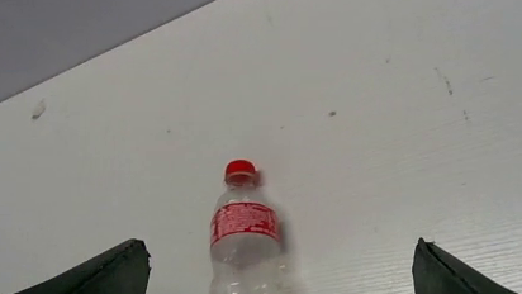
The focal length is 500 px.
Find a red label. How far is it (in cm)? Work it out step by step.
Location: (242, 217)
Opposite edges: (212, 225), (276, 220)
Size in pixels = sqrt((276 - 212)^2 + (225 - 220)^2) = 64 px
Physical size: about 5.7 cm
Depth = focal length * physical size / size in pixels = 500 * 5.7 / 64 = 44.5 cm
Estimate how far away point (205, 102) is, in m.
0.570
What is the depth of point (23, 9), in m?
0.607
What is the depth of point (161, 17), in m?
0.640
